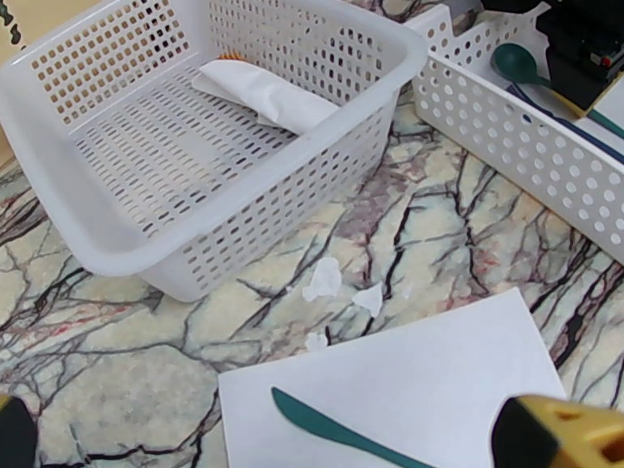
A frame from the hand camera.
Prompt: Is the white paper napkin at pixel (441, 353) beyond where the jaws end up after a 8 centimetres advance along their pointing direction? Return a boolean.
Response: true

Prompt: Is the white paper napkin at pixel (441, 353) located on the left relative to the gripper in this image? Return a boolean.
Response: false

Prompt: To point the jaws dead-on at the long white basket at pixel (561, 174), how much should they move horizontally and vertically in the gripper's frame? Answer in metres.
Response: Aligning the claw with the long white basket at pixel (561, 174) in the gripper's own frame takes 0.207 metres right and 0.062 metres down.

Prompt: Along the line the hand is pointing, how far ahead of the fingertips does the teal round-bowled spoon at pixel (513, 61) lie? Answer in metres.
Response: 0.360 metres ahead.

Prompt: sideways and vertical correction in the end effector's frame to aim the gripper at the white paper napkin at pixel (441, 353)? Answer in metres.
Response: The gripper should go 0.118 metres right and 0.151 metres down.

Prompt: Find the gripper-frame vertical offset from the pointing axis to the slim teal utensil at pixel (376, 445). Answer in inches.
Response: In the gripper's own frame, the vertical correction needed to align with the slim teal utensil at pixel (376, 445) is 6.8 inches down.

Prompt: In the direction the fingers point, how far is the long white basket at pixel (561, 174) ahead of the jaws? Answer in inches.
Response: About 8.0 inches, forward only.

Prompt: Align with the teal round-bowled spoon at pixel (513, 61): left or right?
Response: Pretty sure it's right.

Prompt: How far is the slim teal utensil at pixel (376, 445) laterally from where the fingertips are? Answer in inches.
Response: Just about 2.8 inches right.

